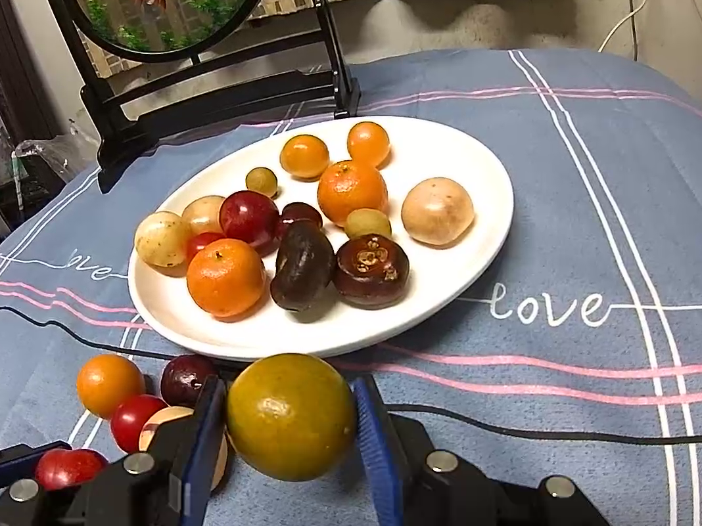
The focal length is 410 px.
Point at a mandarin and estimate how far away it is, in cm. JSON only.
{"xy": [350, 185], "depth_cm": 24.3}
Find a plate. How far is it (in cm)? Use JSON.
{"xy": [427, 150], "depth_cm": 29.2}
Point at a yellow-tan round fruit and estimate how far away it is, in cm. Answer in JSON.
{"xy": [292, 407], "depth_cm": 10.6}
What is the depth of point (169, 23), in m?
0.409
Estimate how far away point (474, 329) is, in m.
0.183
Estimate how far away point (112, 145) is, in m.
0.525
